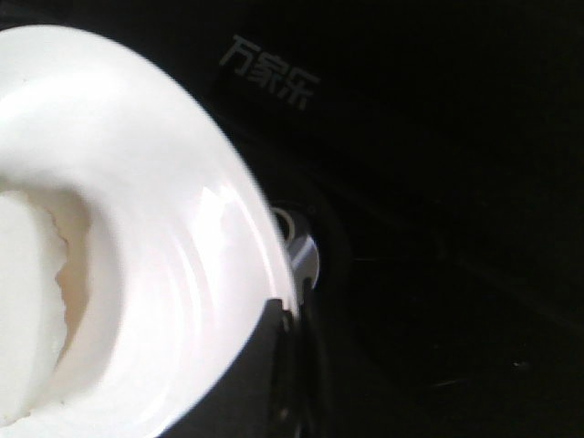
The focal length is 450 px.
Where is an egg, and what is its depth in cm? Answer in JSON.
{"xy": [33, 251], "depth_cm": 15.9}
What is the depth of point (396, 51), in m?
0.181
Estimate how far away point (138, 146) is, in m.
0.148
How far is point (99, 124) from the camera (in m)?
0.151
